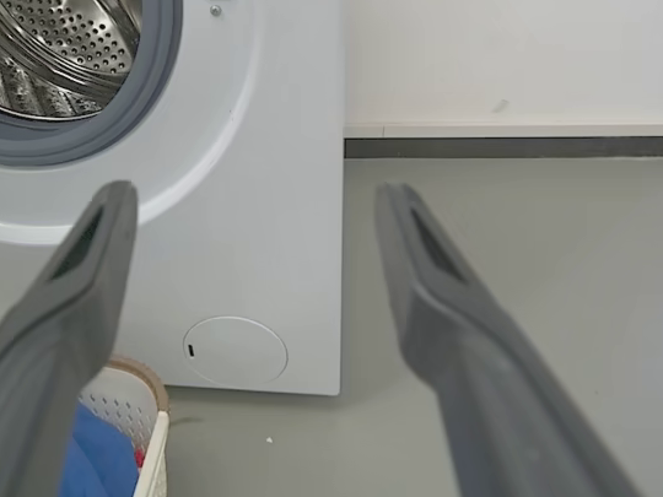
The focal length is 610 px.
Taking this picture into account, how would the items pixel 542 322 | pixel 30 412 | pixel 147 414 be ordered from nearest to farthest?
1. pixel 30 412
2. pixel 147 414
3. pixel 542 322

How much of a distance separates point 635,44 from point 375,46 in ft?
1.424

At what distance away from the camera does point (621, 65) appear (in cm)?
108.1

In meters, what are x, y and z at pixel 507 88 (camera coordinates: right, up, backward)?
(0.311, 0.288, -1.107)

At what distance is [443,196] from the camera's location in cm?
108.7

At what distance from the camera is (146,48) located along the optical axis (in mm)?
476

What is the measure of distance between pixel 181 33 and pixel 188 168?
126mm

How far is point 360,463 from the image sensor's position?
2.241 feet

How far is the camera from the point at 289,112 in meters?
0.491

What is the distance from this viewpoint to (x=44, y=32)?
32.91 inches

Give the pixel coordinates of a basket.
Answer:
(138, 453)

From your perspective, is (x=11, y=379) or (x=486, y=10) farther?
(x=486, y=10)

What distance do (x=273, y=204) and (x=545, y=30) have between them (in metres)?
0.725

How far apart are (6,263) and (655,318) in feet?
2.607

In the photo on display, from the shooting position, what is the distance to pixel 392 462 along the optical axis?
68.5cm

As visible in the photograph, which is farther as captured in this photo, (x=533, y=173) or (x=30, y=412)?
(x=533, y=173)

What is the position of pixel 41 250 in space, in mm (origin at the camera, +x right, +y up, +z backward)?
(-286, -4, -569)

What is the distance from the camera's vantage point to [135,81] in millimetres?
493
